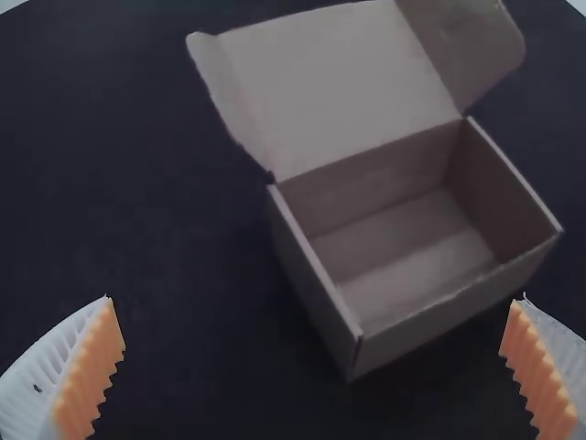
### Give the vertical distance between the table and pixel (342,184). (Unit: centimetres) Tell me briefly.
Pixel (342,184) is 5.9 centimetres above the table.

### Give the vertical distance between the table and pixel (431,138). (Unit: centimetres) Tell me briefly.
Relative to the table, the height of pixel (431,138) is 7.7 centimetres.

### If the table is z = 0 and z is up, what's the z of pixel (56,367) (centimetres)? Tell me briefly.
Pixel (56,367) is 25.4 centimetres above the table.

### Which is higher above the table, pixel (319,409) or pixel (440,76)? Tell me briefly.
The one that's higher is pixel (440,76).

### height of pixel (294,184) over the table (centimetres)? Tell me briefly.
Measured up from the table, pixel (294,184) is at 8.2 centimetres.

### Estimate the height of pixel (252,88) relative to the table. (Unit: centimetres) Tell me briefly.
Relative to the table, the height of pixel (252,88) is 12.0 centimetres.

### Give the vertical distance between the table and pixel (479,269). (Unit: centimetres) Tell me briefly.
Measured up from the table, pixel (479,269) is at 0.0 centimetres.

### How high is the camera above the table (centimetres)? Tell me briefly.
The camera is 35.9 centimetres above the table.

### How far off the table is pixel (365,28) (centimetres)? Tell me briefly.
Relative to the table, the height of pixel (365,28) is 13.1 centimetres.

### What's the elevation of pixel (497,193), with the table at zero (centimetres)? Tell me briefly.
Measured up from the table, pixel (497,193) is at 6.1 centimetres.

